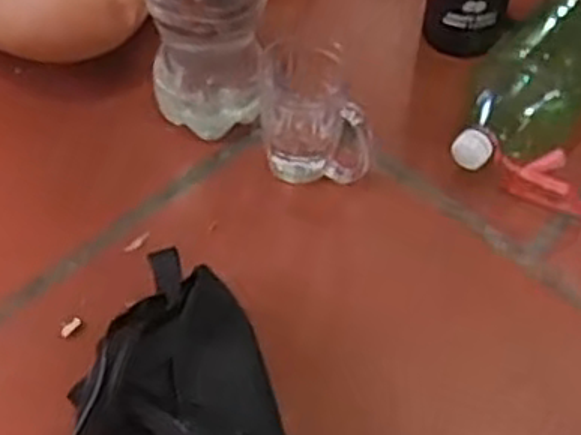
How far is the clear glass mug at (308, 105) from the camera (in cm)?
82.0
